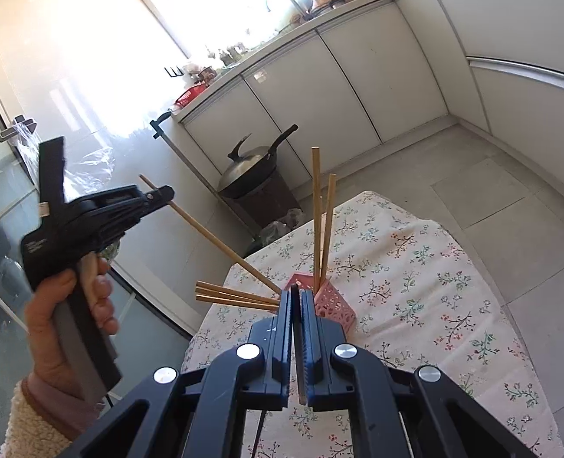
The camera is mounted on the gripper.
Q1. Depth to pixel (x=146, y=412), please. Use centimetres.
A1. around 5.4 cm

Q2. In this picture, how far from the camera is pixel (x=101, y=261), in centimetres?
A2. around 18.7 cm

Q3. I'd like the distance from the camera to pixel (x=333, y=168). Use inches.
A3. around 52.1 in

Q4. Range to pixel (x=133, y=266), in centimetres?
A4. around 59.3 cm

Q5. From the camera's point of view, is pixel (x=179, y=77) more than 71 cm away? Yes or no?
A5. yes

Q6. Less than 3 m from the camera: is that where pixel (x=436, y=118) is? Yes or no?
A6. yes

